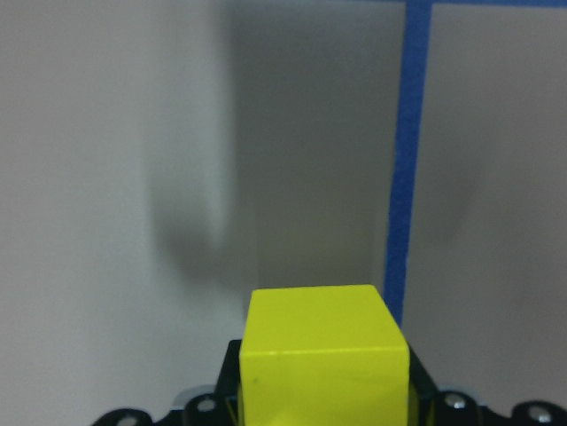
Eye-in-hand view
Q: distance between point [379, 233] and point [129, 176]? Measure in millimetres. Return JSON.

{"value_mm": 110}

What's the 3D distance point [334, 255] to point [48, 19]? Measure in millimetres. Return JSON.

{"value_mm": 151}

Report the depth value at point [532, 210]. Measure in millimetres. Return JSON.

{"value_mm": 178}

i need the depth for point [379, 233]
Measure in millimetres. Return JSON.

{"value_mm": 179}

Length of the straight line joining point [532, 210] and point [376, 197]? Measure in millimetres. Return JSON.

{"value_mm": 69}

